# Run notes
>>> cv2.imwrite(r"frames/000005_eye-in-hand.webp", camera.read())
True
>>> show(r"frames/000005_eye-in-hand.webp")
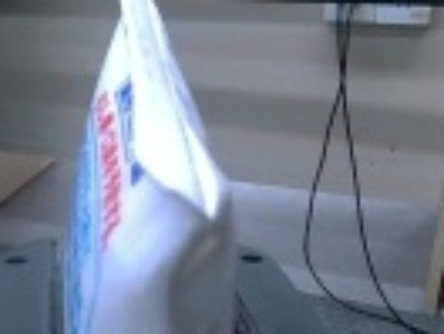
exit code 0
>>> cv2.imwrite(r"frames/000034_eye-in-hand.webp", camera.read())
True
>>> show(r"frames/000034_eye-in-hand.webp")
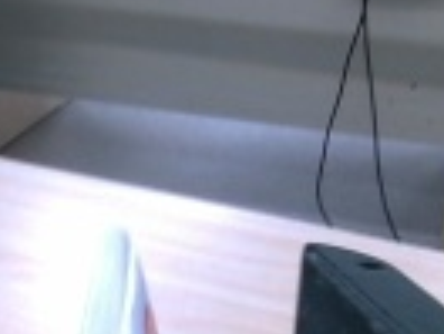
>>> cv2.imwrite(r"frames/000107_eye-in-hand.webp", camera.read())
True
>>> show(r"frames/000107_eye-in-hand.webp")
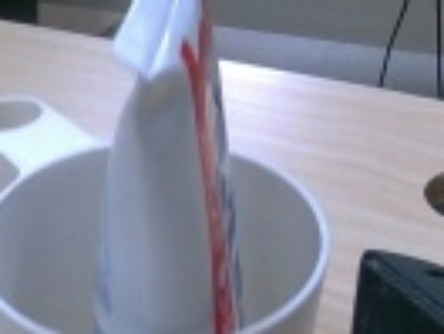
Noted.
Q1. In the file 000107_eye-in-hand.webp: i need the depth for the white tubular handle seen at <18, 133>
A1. about 0.20 metres

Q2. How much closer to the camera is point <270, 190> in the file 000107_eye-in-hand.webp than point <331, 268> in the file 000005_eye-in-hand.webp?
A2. 1.52 metres

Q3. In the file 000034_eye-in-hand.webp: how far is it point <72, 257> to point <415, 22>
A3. about 1.16 metres

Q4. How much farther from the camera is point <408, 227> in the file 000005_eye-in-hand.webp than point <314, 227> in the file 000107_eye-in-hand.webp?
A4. 1.45 metres

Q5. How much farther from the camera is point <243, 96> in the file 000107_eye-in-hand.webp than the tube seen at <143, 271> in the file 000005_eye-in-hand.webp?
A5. 0.37 metres

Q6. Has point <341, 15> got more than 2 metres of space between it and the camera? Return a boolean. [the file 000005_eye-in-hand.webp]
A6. false

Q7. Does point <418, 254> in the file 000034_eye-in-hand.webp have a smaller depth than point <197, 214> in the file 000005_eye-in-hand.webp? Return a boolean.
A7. false

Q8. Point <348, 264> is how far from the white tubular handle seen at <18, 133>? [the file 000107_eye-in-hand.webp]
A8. about 0.16 metres

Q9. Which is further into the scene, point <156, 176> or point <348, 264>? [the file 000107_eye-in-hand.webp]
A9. point <348, 264>

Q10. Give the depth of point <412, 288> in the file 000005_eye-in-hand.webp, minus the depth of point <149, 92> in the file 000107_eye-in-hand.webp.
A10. 1.58 metres

